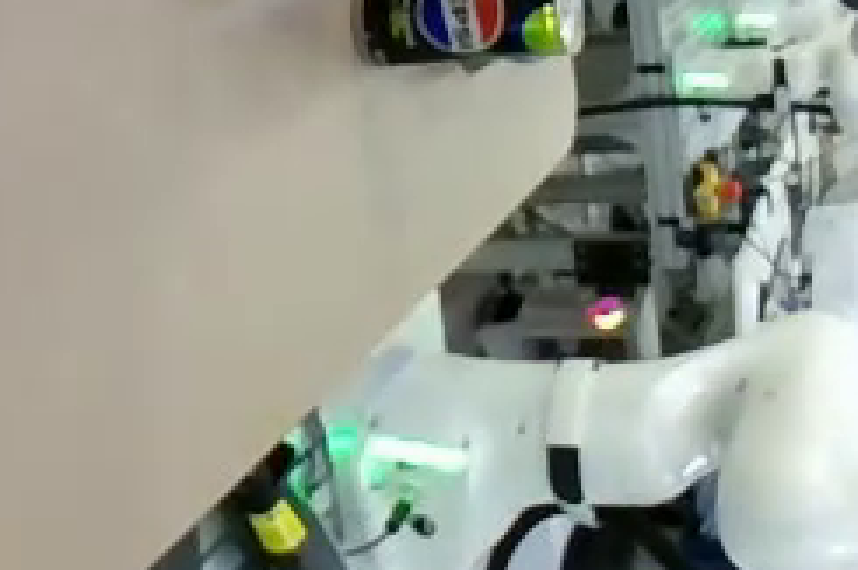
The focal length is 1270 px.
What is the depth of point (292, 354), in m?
0.607
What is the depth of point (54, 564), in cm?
45.0
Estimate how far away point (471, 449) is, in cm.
95.9
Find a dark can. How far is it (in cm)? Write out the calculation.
Position in the image: (513, 8)
Edges: (357, 18), (584, 4)
Span in the image = √((584 - 357)² + (18 - 4)²) = 227 px
Physical span ≈ 12.3 cm
Depth = focal length × physical span / span in the image = 1270 × 12.3 / 227 = 68.8 cm
